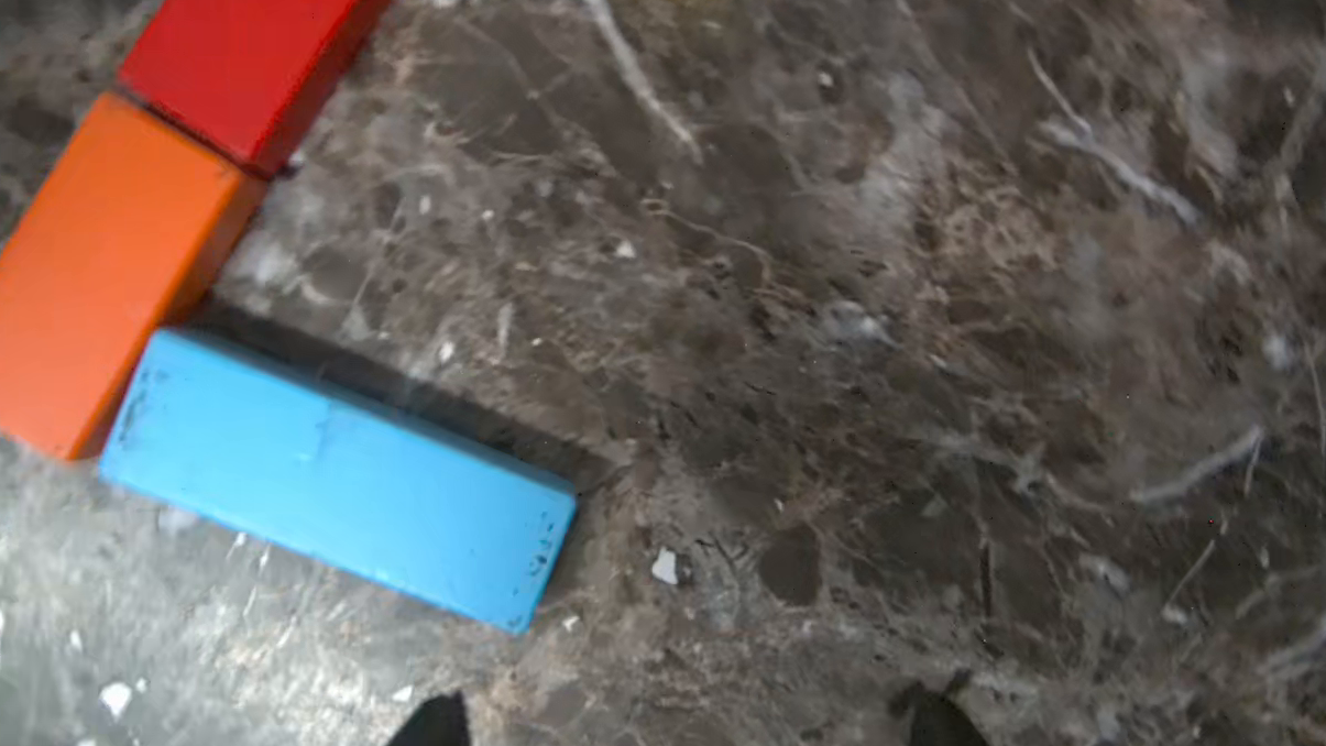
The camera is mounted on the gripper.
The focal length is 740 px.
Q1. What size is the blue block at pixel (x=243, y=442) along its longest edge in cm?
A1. Roughly 8.8cm at its longest.

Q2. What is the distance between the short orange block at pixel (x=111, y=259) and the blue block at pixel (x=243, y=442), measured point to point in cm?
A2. Roughly 4.1cm.

